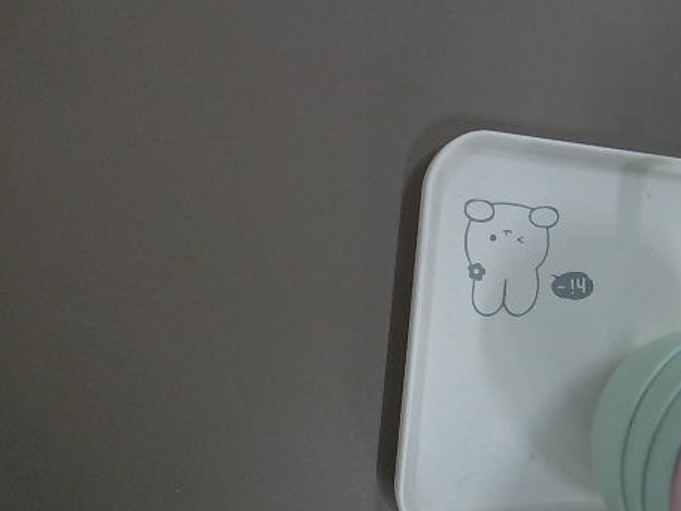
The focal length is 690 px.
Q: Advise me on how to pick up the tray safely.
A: Keep it level and lift it slowly with support on opposite sides, so that nothing on it slides off.
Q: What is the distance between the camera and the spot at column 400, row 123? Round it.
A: 0.36 meters
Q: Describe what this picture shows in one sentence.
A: A white tray printed with a winking cartoon animal and a small speech bubble sits on a plain grey-brown surface, with a rounded pale green object partly visible at the right edge.
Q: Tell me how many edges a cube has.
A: A cube has 12 edges.
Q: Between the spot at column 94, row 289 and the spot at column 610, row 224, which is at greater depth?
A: the spot at column 610, row 224
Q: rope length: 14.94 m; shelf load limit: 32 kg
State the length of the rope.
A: 14.94 m
